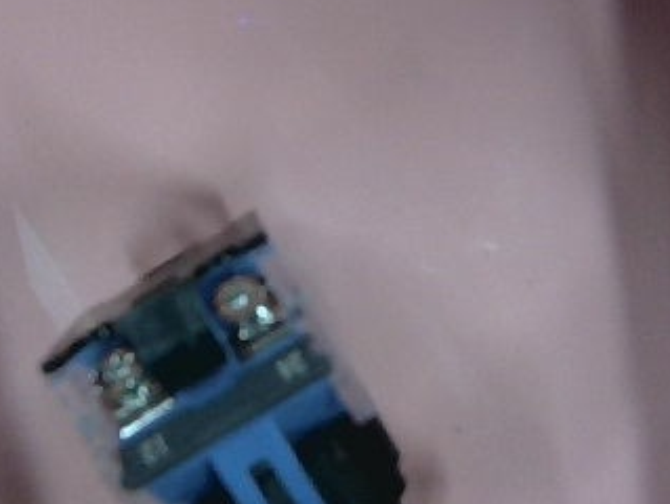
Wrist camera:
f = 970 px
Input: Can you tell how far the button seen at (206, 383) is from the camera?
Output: 11.6 cm from the camera.
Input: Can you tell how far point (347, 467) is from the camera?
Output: 12.0 cm from the camera.
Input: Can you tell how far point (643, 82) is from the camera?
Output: 14.3 cm from the camera.
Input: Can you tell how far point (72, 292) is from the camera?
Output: 14.6 cm from the camera.
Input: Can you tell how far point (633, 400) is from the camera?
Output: 16.4 cm from the camera.
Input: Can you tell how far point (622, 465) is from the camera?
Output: 16.9 cm from the camera.
